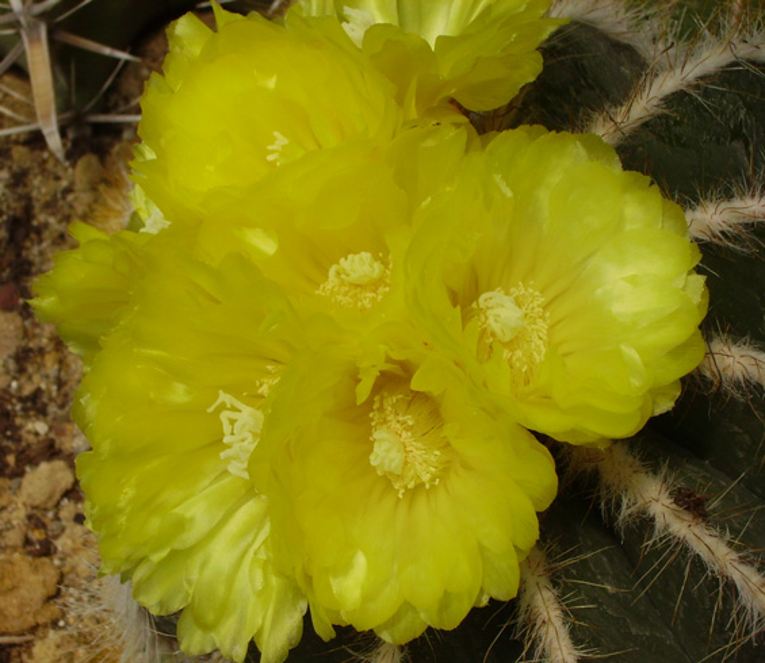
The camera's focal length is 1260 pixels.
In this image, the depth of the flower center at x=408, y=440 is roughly twenty-one centimetres.
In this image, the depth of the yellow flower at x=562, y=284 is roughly twenty-one centimetres.
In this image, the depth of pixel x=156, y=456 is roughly twenty-one centimetres.
